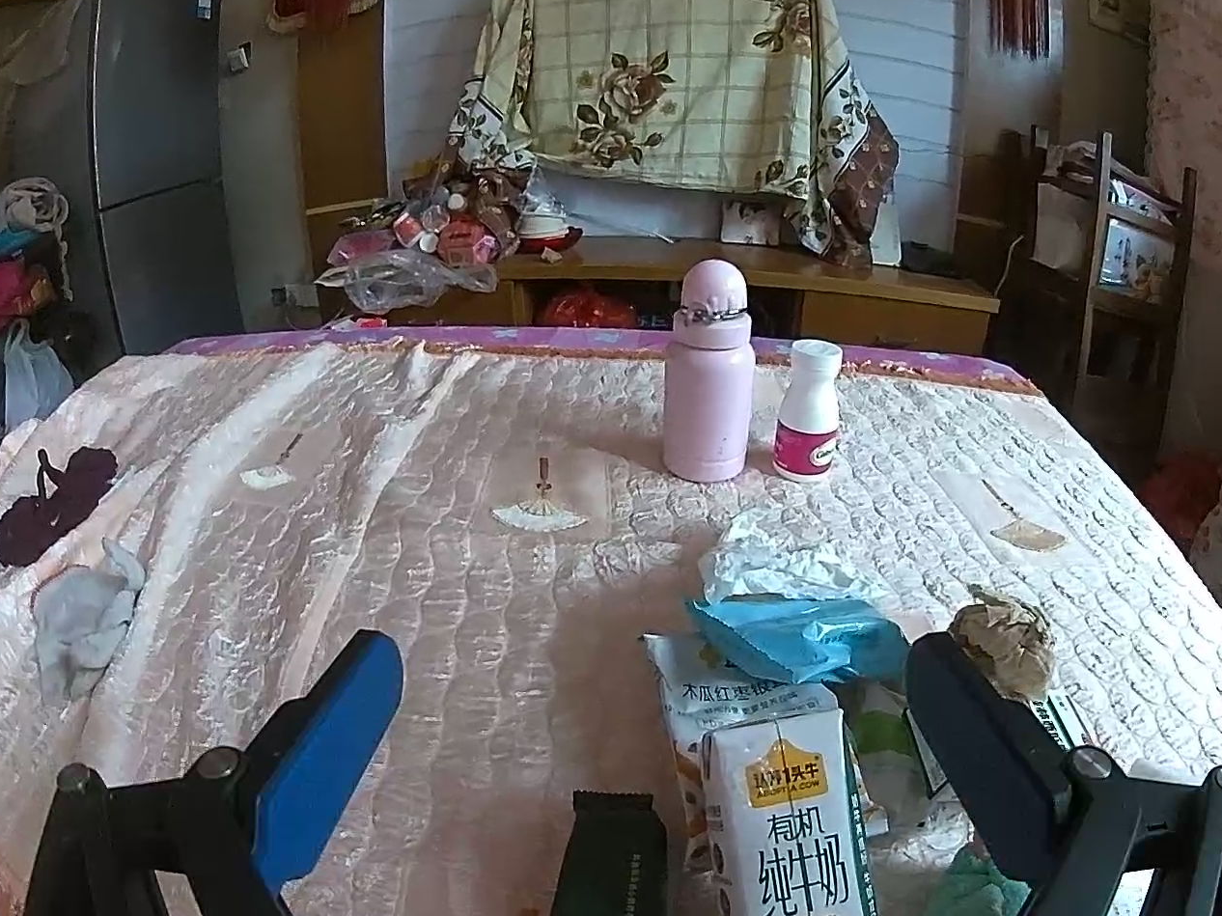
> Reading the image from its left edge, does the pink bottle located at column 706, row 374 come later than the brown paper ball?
no
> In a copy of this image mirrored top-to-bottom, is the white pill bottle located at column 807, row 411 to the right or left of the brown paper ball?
left
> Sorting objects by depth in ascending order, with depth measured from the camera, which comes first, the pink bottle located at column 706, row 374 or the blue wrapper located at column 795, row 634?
the blue wrapper
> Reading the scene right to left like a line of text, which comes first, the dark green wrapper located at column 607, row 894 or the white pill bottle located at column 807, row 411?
the white pill bottle
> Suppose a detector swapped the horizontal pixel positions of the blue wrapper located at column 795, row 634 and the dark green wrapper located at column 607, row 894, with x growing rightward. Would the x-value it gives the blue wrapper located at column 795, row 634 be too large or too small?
too small
